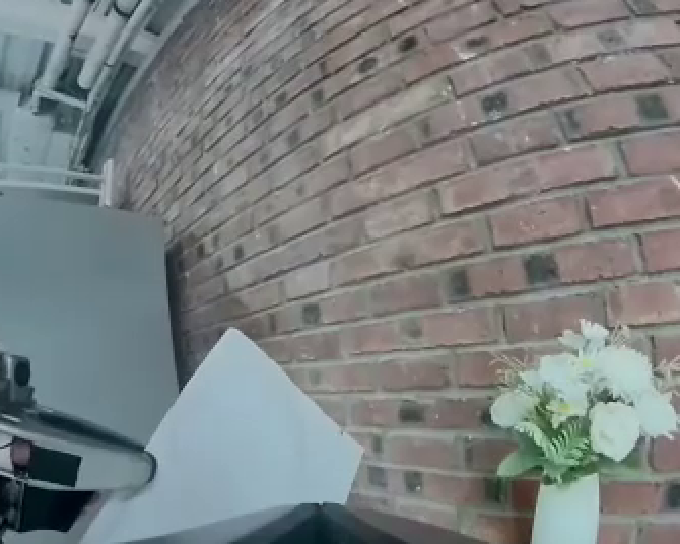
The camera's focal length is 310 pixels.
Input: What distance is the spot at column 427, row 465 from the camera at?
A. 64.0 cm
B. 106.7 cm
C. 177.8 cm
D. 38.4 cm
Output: D.
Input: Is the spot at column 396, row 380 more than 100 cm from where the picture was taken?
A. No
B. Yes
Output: A.
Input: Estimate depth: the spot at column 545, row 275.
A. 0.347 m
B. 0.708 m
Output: A.
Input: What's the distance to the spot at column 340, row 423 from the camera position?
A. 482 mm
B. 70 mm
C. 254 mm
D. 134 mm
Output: A.
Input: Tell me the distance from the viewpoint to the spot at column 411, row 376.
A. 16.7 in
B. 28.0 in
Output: A.
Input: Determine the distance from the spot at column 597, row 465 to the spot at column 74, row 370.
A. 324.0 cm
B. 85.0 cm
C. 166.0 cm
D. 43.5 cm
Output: B.
